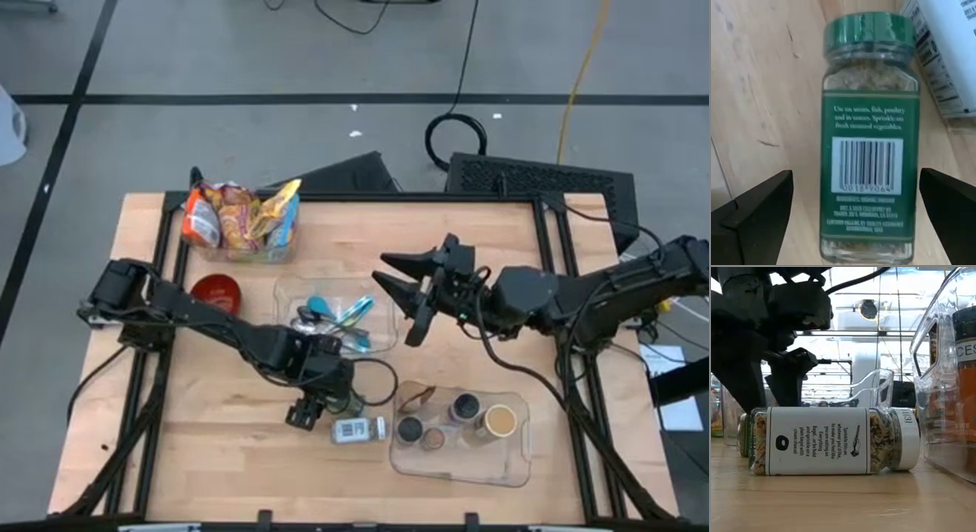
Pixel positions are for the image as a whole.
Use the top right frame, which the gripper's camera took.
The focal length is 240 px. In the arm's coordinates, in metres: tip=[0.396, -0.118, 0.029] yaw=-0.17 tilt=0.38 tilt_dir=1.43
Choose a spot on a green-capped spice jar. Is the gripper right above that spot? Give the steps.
Green-capped spice jar: pixel (868, 140)
Going straight down, the gripper lands at: (854, 176)
Offset right in the image: about 0.004 m
Offset up in the image: about 0.016 m
Image right, in the arm's axes = (cos(yaw), sin(yaw)) = (cos(-0.17), sin(-0.17)) = (0.986, -0.169)
Image up, in the arm's axes = (-sin(yaw), cos(yaw)) = (0.169, 0.986)
Move = offset right * image right + offset up * image up = 0.004 * (0.986, -0.169) + 0.016 * (0.169, 0.986) = (0.007, 0.015) m
New position = tip + move = (0.396, -0.118) + (0.007, 0.015) = (0.403, -0.103) m
Distance to move = sqrt(0.007^2 + 0.015^2) = 0.017 m
Lined up (within 0.02 m)? 0.017 < 0.02, so yes
